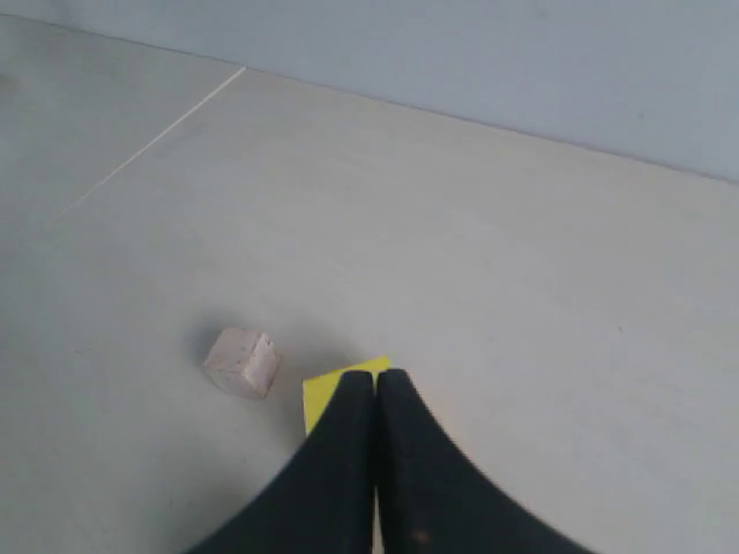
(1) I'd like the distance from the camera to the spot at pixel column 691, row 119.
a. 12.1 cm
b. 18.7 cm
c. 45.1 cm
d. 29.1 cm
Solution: c
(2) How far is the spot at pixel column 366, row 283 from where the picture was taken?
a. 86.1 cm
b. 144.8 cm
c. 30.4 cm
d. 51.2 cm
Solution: d
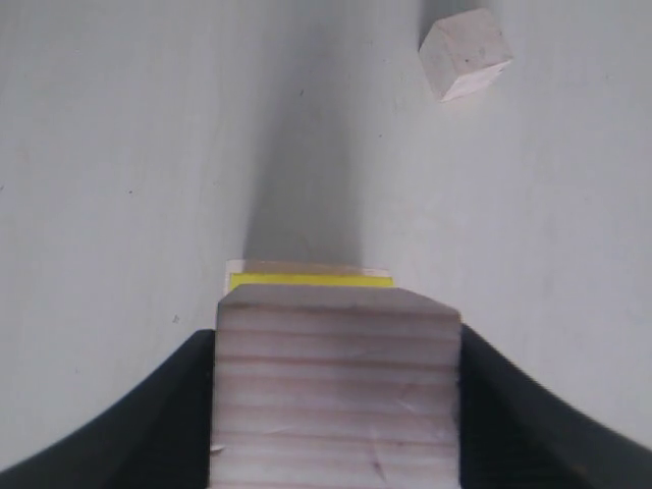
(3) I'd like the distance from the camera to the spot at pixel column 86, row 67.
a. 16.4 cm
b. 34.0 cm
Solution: b
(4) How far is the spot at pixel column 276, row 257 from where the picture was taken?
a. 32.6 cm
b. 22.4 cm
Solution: a
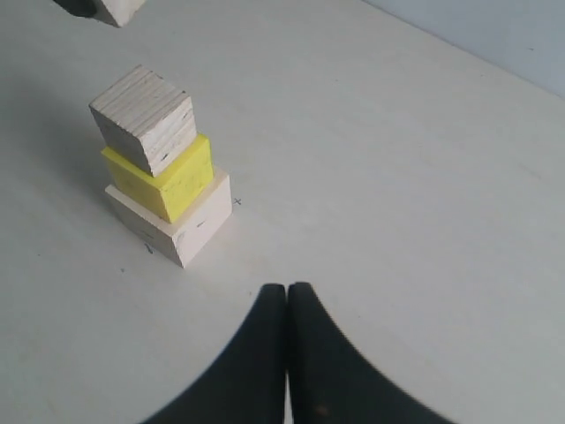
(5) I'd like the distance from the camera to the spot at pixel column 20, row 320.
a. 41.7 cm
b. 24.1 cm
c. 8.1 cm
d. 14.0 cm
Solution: a
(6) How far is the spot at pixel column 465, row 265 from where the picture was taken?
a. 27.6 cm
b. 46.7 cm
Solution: b
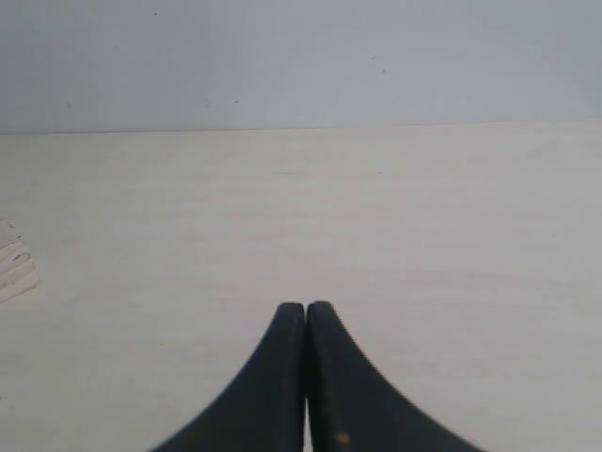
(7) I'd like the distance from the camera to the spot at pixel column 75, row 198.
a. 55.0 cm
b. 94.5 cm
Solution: a
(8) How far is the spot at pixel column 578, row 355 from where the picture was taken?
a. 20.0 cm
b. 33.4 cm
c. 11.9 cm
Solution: b
